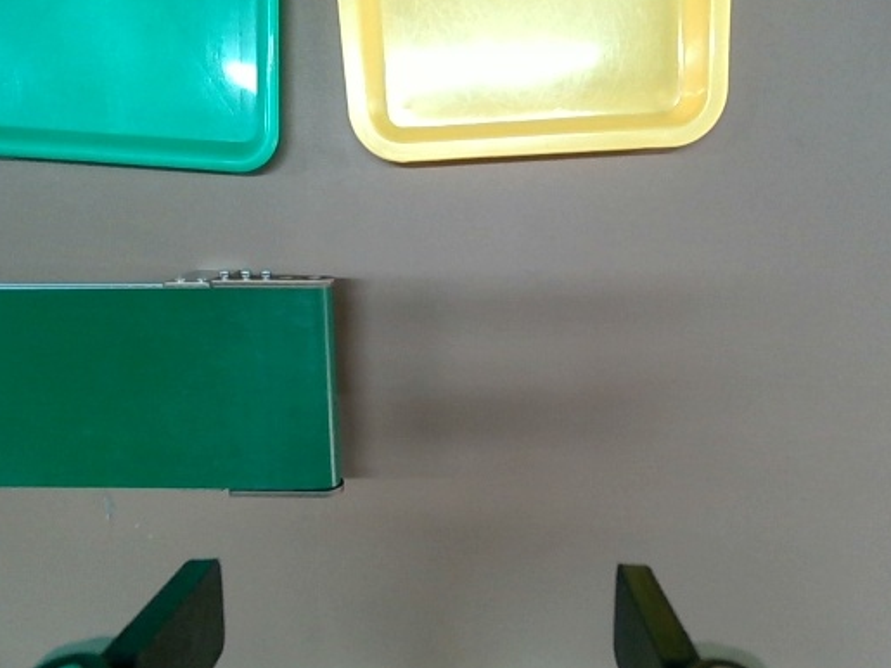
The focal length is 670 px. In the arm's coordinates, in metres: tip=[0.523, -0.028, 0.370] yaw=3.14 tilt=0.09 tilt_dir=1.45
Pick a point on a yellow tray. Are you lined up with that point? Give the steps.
Yellow tray: at (502, 35)
Where the gripper would land: (455, 314)
Gap right in the image ≈ 0.037 m
Gap up in the image ≈ 0.204 m
Image right, in the arm's axes = (cos(yaw), sin(yaw)) = (cos(3.14), sin(3.14)) = (-1.000, 0.002)
Image up, in the arm's axes = (-sin(yaw), cos(yaw)) = (-0.002, -1.000)
Move = gap right × image right + gap up × image up = 0.037 × (-1.000, 0.002) + 0.204 × (-0.002, -1.000) = (-0.037, -0.204) m
Goal = tip + move = (0.523, -0.028) + (-0.037, -0.204) = (0.486, -0.232) m
Distance to move = √((-0.037)² + (-0.204)²) = 0.207 m
Lined up (within 0.02 m)? 0.207 ≥ 0.02, so no
